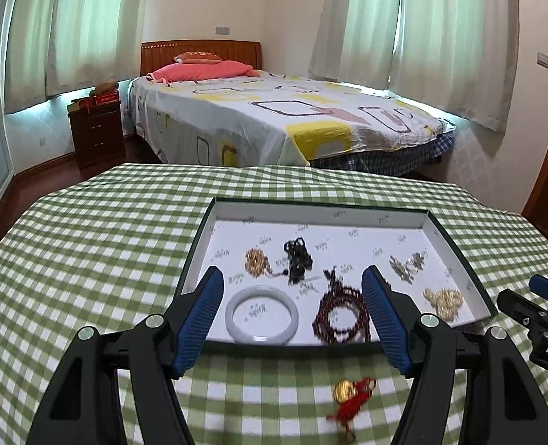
The point at (x=482, y=75) — depth? Round it.

0.95 m

What's the depth of the dark nightstand at (x=98, y=133) in this frame? Round it.

1.56 m

Going by depth from the camera, is the shallow white-lined tray at (x=322, y=216) the nearer one relative to the red-and-gold charm at (x=351, y=394)?

No

